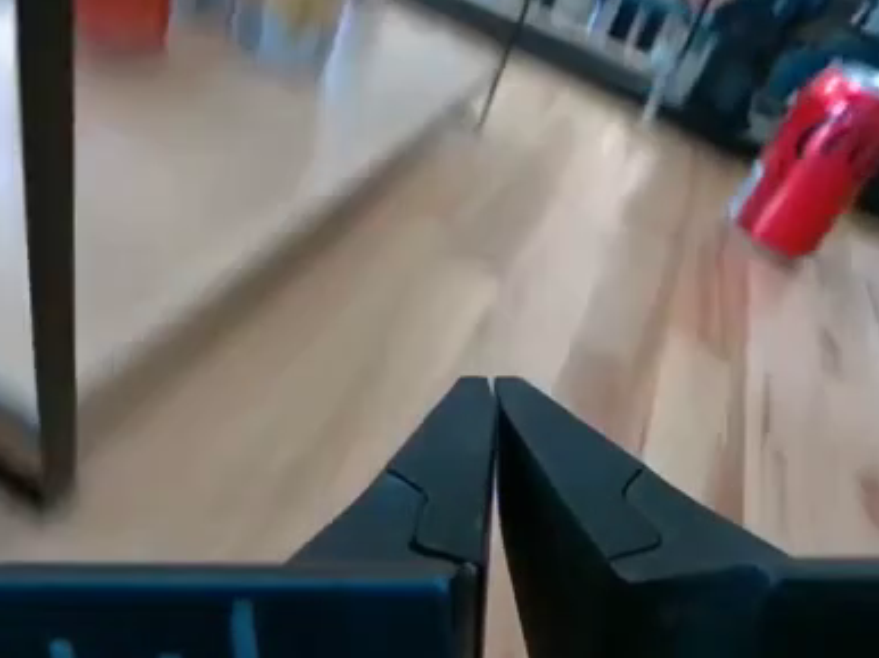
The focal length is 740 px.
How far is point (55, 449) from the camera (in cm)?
18.4
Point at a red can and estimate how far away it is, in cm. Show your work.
Location: (825, 153)
Edges: (769, 247), (875, 72)
Size in pixels = sqrt((875 - 769)**2 + (247 - 72)**2) = 205 px
Physical size ~ 12.8 cm
Distance = focal length * physical size / size in pixels = 740 * 12.8 / 205 = 46.2 cm
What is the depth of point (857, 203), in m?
0.65
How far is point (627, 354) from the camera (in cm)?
35.9
